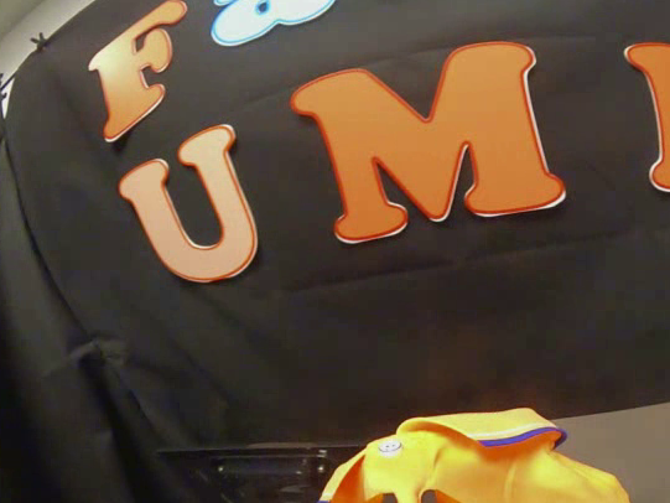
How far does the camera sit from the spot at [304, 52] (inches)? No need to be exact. It's 23 inches away.
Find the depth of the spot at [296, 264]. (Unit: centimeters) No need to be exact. Maybe 74 centimeters.
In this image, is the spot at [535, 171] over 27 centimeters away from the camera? Yes
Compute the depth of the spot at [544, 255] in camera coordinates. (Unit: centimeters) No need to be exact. 59 centimeters.
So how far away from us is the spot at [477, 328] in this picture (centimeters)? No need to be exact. It's roughly 68 centimeters from the lens.
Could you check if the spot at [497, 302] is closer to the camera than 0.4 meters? No
